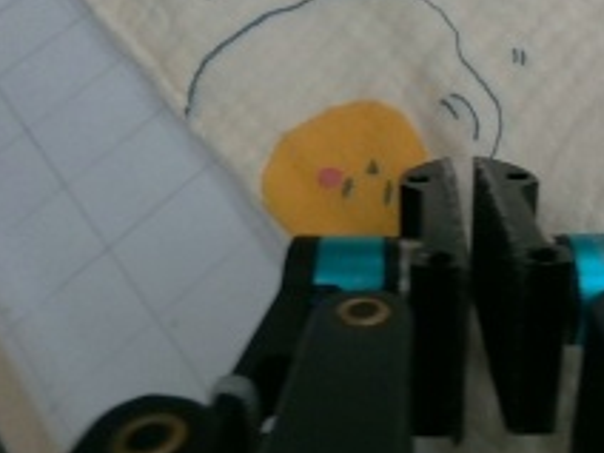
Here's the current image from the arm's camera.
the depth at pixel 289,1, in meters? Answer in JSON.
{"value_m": 0.144}

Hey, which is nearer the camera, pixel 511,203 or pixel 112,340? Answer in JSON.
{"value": "pixel 511,203"}

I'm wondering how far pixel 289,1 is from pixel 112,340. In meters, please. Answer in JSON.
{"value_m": 0.083}

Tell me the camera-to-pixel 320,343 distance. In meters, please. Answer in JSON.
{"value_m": 0.065}

